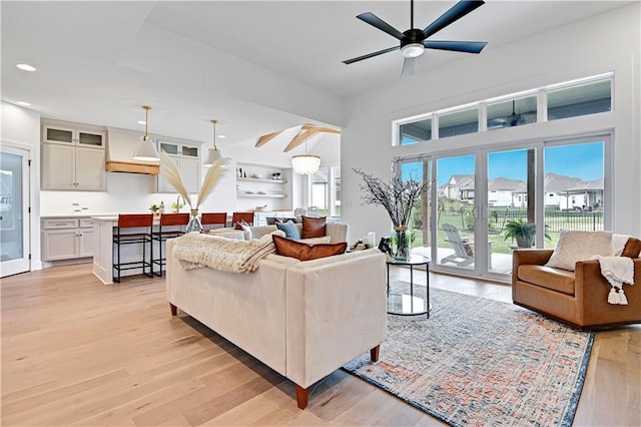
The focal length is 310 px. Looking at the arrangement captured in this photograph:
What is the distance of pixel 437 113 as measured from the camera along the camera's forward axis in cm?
511

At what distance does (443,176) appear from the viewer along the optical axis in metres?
5.10

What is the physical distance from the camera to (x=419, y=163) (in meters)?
5.33

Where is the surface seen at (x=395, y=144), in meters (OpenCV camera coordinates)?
(1.37, -1.26, 5.62)

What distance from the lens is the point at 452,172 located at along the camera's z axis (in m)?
5.01

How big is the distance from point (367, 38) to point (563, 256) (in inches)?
134

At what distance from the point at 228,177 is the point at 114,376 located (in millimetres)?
6702

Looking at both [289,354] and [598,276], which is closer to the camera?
[289,354]

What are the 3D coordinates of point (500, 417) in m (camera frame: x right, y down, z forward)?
(0.96, 1.09, 1.64)

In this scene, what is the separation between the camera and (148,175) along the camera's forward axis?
7.02m

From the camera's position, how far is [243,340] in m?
2.12

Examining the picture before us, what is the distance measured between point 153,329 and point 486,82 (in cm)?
523

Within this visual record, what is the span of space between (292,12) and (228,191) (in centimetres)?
565

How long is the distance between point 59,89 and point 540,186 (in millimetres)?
6719

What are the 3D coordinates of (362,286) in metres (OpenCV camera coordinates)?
(0.27, 0.48, 2.03)

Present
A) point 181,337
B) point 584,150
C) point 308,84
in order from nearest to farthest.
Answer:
point 181,337, point 584,150, point 308,84

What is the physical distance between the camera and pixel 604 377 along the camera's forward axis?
2.01m

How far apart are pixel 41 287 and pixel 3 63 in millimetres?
2806

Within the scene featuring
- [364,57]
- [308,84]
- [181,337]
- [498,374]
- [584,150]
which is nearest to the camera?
[498,374]

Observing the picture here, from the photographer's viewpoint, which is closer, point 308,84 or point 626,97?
point 626,97

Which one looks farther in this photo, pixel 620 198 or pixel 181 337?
pixel 620 198

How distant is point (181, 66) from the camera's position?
3.87m

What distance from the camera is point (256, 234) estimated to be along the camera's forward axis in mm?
4785
